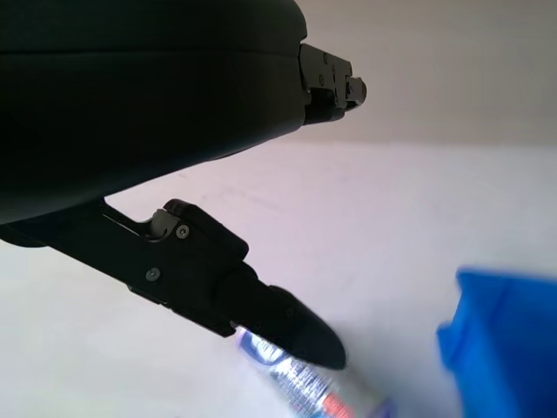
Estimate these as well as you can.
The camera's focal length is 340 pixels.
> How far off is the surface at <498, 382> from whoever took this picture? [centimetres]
19.7 cm.
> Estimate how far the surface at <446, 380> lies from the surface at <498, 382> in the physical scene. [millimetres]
50 mm.
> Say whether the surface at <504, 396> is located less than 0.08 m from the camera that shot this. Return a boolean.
False
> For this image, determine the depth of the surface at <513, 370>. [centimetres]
20.8 cm.
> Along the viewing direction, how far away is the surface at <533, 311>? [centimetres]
22.5 cm.
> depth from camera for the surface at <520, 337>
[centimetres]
21.9 cm.
